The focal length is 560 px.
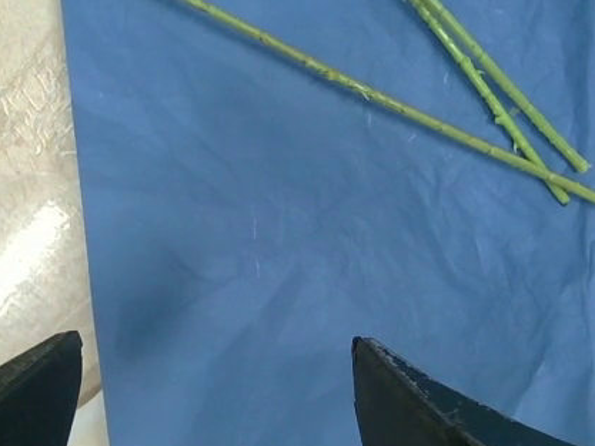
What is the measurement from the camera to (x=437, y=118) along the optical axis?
0.966 feet

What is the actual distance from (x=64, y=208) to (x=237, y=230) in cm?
8.2

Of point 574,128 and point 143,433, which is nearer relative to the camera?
point 143,433

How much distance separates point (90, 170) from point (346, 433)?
18.3cm

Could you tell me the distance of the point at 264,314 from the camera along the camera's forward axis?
0.893 feet

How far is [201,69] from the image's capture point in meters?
0.260

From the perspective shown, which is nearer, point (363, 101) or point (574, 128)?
point (363, 101)

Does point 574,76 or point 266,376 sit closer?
point 266,376

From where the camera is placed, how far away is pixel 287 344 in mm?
276

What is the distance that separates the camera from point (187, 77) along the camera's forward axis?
0.258 meters

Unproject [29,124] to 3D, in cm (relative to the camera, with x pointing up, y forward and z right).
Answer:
(4.6, 24.8, -12.4)

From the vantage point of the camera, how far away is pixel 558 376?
323mm

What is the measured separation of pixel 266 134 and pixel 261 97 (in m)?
0.018

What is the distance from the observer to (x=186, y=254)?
0.847ft

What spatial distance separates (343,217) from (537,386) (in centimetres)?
15.2

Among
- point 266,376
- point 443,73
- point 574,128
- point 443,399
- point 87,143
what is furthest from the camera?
point 574,128

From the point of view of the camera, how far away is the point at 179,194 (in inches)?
9.95

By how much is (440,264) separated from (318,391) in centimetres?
9.2

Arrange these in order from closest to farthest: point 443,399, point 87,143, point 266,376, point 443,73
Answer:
point 443,399 < point 87,143 < point 266,376 < point 443,73

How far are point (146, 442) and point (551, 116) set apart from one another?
267 mm

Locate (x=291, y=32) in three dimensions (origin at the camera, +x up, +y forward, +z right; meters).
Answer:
(0.091, 0.273, -0.003)

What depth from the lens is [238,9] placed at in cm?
26.5

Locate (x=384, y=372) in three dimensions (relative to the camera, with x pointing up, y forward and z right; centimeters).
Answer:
(-3.2, 11.7, 1.8)
